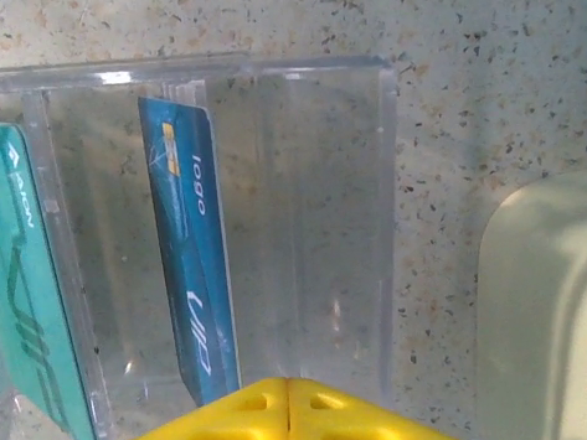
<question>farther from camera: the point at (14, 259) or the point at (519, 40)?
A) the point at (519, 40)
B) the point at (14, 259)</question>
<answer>A</answer>
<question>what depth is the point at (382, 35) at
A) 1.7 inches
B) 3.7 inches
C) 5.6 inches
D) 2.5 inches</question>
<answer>C</answer>
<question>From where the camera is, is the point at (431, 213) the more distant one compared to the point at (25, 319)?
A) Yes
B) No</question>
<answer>A</answer>
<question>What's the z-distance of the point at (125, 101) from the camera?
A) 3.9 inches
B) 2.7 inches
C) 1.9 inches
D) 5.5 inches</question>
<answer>D</answer>
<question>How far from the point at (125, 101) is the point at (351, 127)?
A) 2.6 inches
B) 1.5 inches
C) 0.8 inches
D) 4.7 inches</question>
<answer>A</answer>
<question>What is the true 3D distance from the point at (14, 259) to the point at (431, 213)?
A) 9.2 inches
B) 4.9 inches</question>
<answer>B</answer>
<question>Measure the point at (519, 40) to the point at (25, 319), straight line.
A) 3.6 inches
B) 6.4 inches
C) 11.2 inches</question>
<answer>B</answer>
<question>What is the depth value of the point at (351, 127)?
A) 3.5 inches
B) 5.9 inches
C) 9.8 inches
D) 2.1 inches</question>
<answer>B</answer>
